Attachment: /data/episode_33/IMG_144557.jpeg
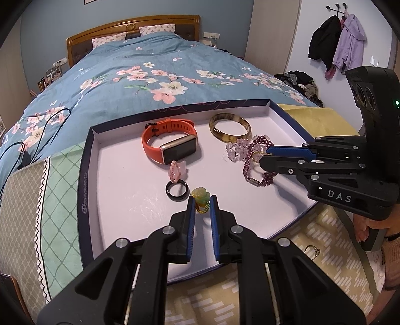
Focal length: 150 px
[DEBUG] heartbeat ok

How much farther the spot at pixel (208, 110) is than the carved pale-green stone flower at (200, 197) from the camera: 3.7 in.
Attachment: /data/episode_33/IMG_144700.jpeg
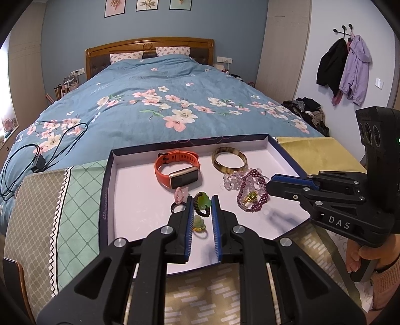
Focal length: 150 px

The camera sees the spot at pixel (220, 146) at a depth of 10.9 in.
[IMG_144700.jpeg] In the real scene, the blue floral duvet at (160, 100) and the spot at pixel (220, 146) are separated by 17.3 in, point to point.
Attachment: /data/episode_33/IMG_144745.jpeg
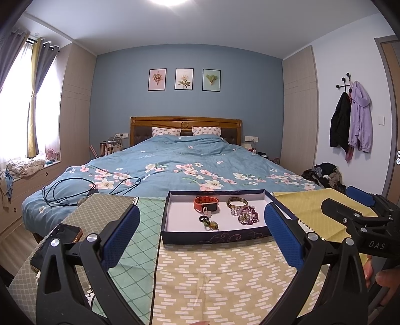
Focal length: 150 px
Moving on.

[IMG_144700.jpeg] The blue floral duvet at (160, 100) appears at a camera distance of 23.3 in.
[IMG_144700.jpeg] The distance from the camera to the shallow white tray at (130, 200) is 7.3 in.
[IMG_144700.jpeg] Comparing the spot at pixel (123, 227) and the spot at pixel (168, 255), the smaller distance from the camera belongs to the spot at pixel (168, 255).
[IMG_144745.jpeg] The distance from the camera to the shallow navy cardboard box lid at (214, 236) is 10.3 in.
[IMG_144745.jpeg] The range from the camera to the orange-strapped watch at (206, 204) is 14.7 in.
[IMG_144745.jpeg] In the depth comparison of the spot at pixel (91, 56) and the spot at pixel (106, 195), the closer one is the spot at pixel (106, 195).
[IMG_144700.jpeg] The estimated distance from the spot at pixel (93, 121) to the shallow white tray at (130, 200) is 17.9 in.
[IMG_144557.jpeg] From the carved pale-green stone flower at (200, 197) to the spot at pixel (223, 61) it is 42.2 in.
